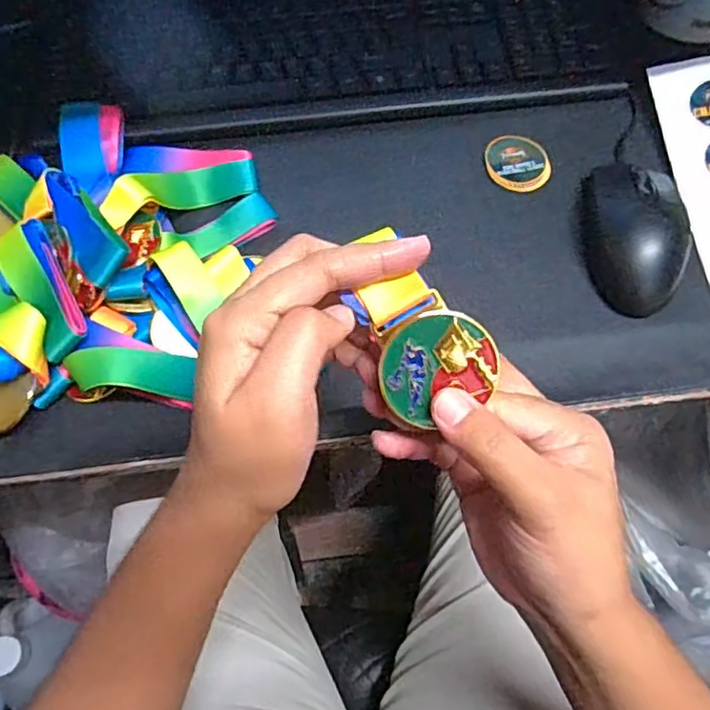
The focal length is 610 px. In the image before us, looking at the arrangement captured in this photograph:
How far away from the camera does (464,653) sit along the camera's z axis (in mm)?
469

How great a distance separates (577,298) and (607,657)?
219 millimetres

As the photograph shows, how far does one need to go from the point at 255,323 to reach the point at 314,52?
31.9 centimetres

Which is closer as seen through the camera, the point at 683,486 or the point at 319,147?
the point at 319,147

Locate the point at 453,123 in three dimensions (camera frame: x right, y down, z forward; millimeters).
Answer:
(74, -175, 450)

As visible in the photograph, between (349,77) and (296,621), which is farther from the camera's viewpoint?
(296,621)

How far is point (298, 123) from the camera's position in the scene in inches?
17.32

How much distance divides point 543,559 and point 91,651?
191 millimetres

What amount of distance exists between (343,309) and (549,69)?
34.2 cm

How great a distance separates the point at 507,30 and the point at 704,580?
52.6 cm

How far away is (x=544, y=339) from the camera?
0.383 metres

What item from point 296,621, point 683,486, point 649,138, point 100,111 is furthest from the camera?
point 683,486

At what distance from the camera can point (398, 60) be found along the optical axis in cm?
45.0

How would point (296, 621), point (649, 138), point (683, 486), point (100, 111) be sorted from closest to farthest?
point (100, 111) < point (649, 138) < point (296, 621) < point (683, 486)

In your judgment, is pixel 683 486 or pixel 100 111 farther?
pixel 683 486

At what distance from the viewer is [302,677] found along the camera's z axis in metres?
0.482

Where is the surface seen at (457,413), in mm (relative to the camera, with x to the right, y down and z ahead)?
(40, 23, 242)

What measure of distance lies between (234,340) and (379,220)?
0.753ft

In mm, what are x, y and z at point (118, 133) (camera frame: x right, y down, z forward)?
(-167, -157, 414)

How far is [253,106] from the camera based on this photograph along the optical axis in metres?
0.441

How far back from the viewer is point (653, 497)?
0.680 m

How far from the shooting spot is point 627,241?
15.58 inches

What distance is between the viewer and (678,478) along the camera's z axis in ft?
2.159
